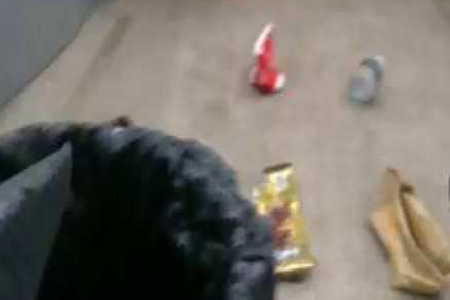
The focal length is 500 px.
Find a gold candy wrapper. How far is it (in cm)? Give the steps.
Location: (278, 195)
Endpoints: (269, 168), (295, 278)
Size in the image = √((295 - 269)² + (278 - 168)²) = 113 px
Physical size ≈ 19.3 cm
Depth = focal length × physical size / size in the image = 500 × 19.3 / 113 = 85.4 cm
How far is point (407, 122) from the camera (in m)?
1.09
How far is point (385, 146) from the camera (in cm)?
101.2
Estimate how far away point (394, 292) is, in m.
0.73
